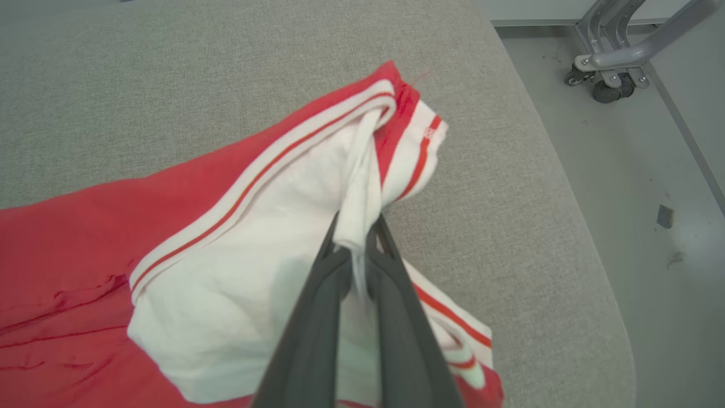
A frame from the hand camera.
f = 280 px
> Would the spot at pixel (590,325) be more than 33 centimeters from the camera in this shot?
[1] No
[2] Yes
[1] No
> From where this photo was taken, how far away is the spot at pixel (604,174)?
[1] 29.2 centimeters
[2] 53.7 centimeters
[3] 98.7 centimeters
[2] 53.7 centimeters
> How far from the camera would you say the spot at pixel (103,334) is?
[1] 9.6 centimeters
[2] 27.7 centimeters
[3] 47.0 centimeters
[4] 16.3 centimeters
[4] 16.3 centimeters
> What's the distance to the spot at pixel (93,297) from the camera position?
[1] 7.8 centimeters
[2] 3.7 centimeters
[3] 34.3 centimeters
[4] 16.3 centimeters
[4] 16.3 centimeters
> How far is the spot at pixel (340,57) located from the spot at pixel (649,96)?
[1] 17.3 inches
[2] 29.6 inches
[2] 29.6 inches
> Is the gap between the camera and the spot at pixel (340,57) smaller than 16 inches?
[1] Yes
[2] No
[1] Yes
